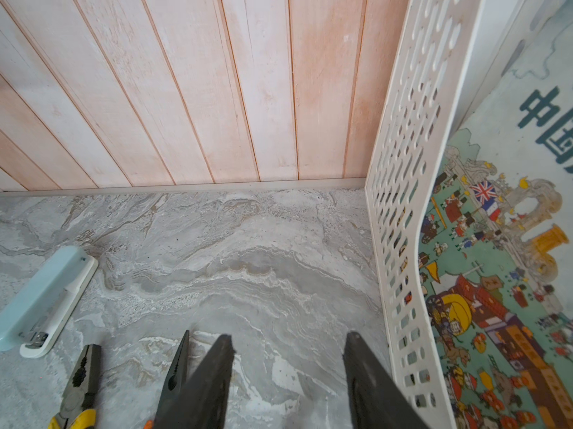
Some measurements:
Tell me the distance from the viewpoint to the surface at (331, 379). [inches]
=> ~8.7 inches
Is it the surface at (371, 348) or the surface at (413, 275) that's closer to the camera?
=> The surface at (413, 275)
Give the 3D distance separating the surface at (470, 285) and the surface at (321, 279). [inches]
=> ~5.6 inches
Is it the surface at (470, 285) or the surface at (190, 44) that's closer to the camera?
=> The surface at (470, 285)
Please report the distance between the lens and the surface at (157, 132). [inches]
=> ~12.6 inches
Give me the range from the camera to the surface at (321, 279). [inches]
=> ~10.9 inches
Estimate the true distance between the surface at (157, 132) and the surface at (413, 275). [inches]
=> ~13.1 inches
